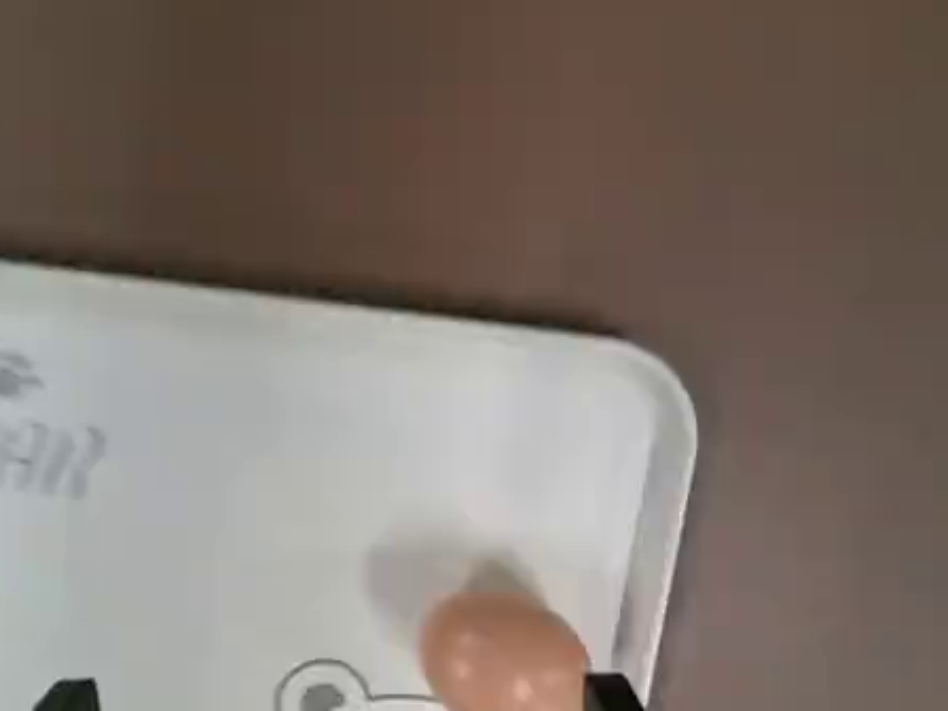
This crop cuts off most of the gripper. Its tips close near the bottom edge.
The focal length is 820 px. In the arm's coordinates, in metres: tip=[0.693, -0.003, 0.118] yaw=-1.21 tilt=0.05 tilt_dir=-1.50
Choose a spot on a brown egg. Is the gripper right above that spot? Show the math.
Brown egg: at (502, 659)
Where the gripper would land: (352, 520)
Gap right in the picture: about 0.045 m
Gap up in the picture: about -0.038 m
Picture right, in the arm's axes = (cos(yaw), sin(yaw)) = (cos(-1.21), sin(-1.21)) = (0.353, -0.936)
Picture up, in the arm's axes = (-sin(yaw), cos(yaw)) = (0.936, 0.353)
Move = gap right * picture right + gap up * picture up = 0.045 * (0.353, -0.936) + (-0.038) * (0.936, 0.353) = (-0.020, -0.056) m
Target = tip + move = (0.693, -0.003) + (-0.020, -0.056) = (0.673, -0.059) m
Distance to move = sqrt((-0.020)^2 + (-0.056)^2) = 0.059 m
Lined up (within 0.02 m)? 0.059 >= 0.02, so no
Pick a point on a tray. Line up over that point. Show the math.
Tray: at (7, 479)
Where the gripper would land: (352, 520)
Gap right in the picture: about -0.107 m
Gap up in the picture: about 0.016 m
Picture right, in the arm's axes = (cos(yaw), sin(yaw)) = (cos(-1.21), sin(-1.21)) = (0.353, -0.936)
Picture up, in the arm's axes = (-sin(yaw), cos(yaw)) = (0.936, 0.353)
Move = gap right * picture right + gap up * picture up = -0.107 * (0.353, -0.936) + 0.016 * (0.936, 0.353) = (-0.023, 0.106) m
Target = tip + move = (0.693, -0.003) + (-0.023, 0.106) = (0.670, 0.103) m
Distance to move = sqrt((-0.023)^2 + 0.106^2) = 0.108 m
Already lined up (within 0.02 m)? 0.108 >= 0.02, so no
